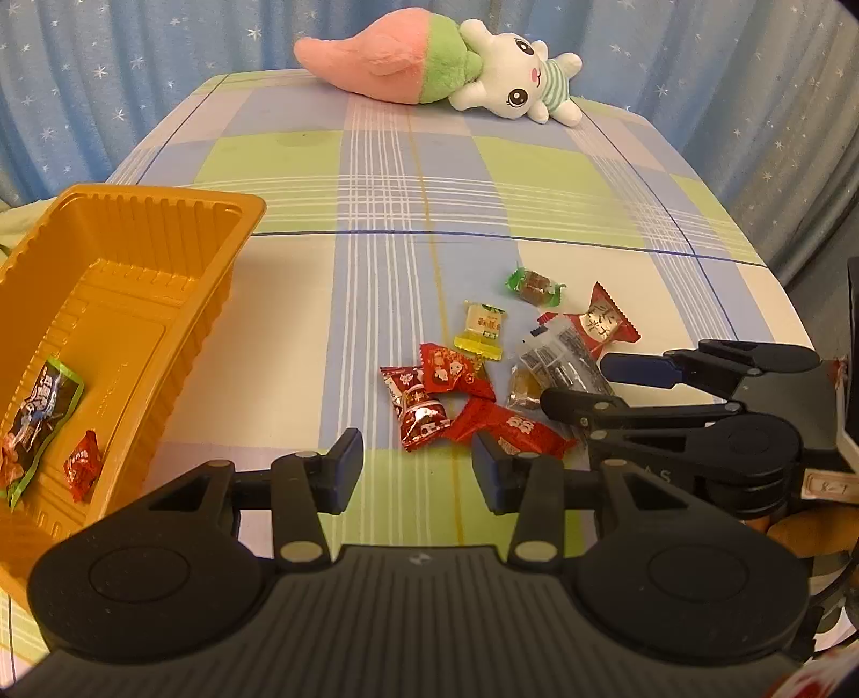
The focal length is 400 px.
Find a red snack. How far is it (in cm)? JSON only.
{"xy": [422, 415], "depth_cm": 21.4}
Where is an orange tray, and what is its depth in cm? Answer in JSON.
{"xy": [117, 284], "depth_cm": 25.3}
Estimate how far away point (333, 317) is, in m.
0.261
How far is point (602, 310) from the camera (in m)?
0.252
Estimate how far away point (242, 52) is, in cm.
51.9
